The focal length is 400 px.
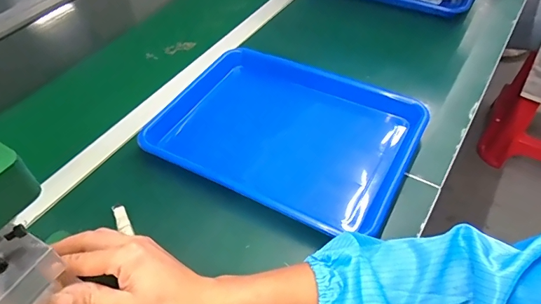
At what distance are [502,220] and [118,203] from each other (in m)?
1.266

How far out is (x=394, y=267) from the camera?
0.346 meters

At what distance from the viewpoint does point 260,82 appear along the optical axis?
24.88 inches

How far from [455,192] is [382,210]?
39.82 inches

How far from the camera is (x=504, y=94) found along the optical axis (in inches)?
55.78

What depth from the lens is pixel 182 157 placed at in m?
0.513

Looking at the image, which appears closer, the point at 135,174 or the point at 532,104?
the point at 135,174

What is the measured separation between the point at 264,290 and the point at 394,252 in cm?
11.9

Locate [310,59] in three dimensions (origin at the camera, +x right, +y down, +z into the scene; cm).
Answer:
(8.7, -20.4, 89.4)

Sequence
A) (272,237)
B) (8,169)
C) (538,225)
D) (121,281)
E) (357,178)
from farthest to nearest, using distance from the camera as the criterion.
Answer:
(538,225), (357,178), (272,237), (121,281), (8,169)

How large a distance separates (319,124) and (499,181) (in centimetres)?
110.1

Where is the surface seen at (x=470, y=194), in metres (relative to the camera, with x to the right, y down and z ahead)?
(0.668, 0.141, 1.351)

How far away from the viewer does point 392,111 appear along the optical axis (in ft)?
1.869

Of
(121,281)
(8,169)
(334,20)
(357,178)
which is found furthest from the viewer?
(334,20)

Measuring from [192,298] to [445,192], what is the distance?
118.4 centimetres

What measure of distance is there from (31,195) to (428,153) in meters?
0.481

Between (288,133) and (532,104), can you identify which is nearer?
(288,133)

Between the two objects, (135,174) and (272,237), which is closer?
(272,237)

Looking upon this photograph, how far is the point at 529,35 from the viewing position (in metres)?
1.073

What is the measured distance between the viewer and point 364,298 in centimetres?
33.2

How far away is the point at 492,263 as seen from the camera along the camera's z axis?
31.0 cm

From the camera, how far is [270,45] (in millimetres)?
889

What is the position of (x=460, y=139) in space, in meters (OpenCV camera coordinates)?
(0.258, -0.018, 0.552)
